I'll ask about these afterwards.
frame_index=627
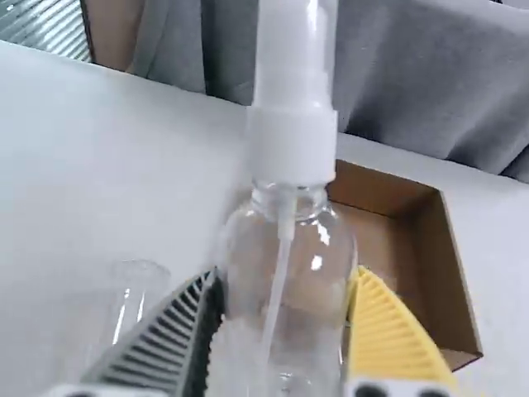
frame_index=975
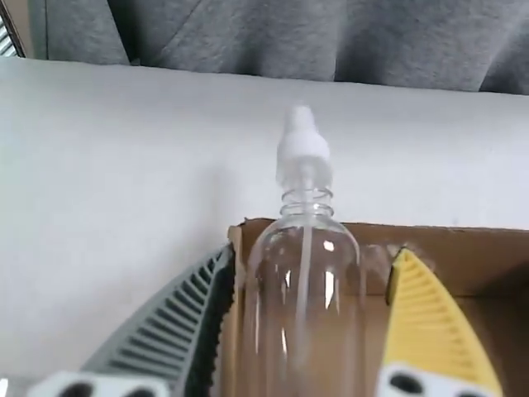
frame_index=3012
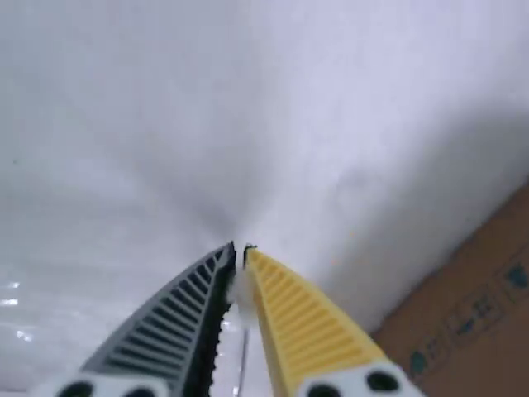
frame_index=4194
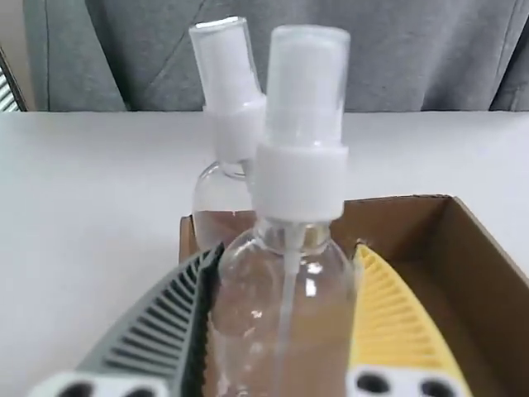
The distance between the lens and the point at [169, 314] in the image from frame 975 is 9.9 centimeters.
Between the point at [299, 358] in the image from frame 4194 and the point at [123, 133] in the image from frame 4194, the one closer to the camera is the point at [299, 358] in the image from frame 4194.
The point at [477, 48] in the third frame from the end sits 31.9 centimeters from the camera.
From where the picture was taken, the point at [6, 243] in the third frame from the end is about 20.3 centimeters away.
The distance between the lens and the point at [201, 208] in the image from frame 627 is 32.7 centimeters.
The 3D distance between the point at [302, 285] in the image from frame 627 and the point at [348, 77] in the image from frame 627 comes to 38.0 centimeters.
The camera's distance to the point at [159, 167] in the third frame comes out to 13.8 centimeters.
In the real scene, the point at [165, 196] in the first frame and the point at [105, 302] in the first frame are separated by 10.1 centimeters, point to point.
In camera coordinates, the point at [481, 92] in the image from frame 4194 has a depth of 43.8 centimeters.
